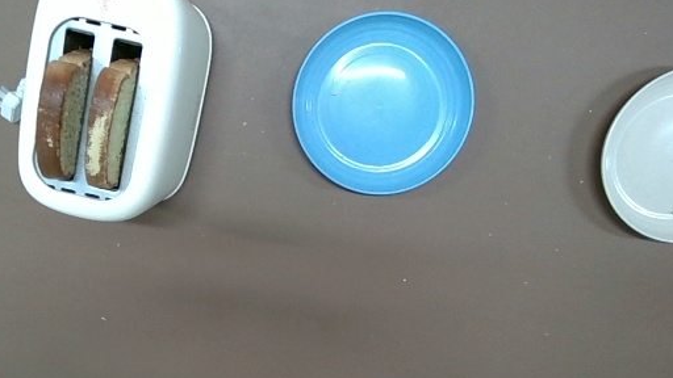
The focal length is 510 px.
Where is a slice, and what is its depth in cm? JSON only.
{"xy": [63, 93], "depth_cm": 37.2}
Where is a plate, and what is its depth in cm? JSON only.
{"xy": [384, 85], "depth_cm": 57.0}
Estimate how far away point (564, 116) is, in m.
0.576
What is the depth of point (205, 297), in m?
0.636
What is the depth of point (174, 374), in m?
0.659
